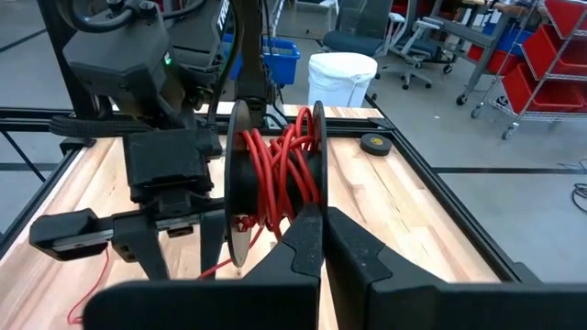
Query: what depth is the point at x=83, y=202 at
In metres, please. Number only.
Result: 0.491
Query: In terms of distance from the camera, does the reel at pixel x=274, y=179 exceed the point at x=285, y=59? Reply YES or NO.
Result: NO
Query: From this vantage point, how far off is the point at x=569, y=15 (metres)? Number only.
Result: 2.252
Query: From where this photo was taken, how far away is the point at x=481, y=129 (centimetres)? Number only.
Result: 280.7
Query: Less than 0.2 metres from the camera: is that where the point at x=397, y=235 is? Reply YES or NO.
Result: NO
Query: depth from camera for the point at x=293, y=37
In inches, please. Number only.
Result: 184.4
